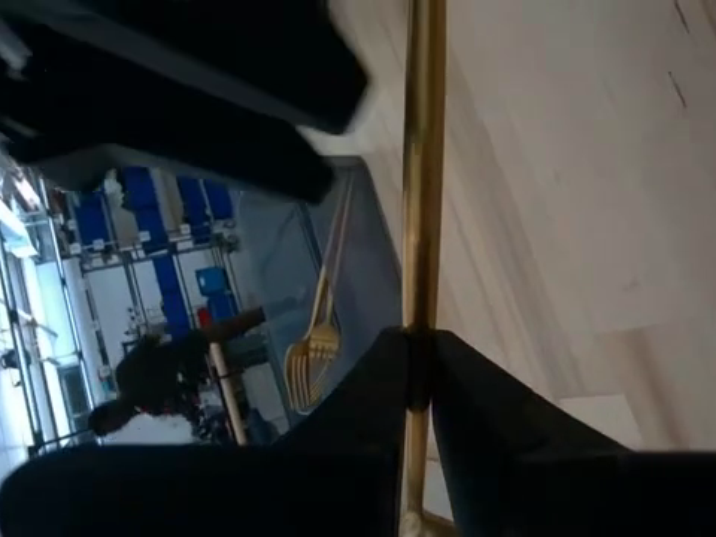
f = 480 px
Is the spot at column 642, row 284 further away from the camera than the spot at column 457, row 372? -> yes
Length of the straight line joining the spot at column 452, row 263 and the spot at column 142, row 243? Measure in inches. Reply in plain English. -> Taking depth into account, the spot at column 452, row 263 and the spot at column 142, row 243 are 179.3 in apart.
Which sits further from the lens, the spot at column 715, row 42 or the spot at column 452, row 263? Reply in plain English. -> From the camera's viewpoint, the farther of the spot at column 452, row 263 and the spot at column 715, row 42 is the spot at column 452, row 263.
